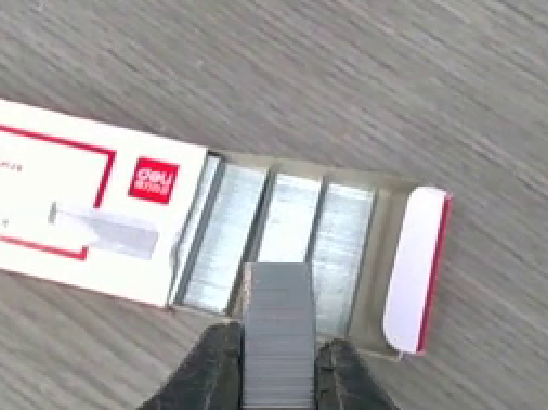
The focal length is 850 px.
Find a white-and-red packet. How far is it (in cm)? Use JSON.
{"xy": [27, 189], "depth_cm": 19.5}
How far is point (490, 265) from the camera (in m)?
0.200
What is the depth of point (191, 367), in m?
0.126
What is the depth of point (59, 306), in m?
0.202
